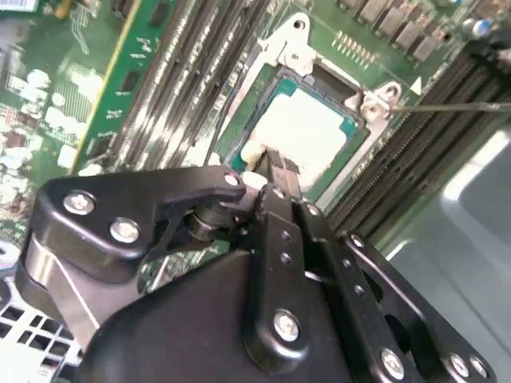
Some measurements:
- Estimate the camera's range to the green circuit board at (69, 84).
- ~15.0 cm
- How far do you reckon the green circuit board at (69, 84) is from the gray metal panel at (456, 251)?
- ~20.7 cm
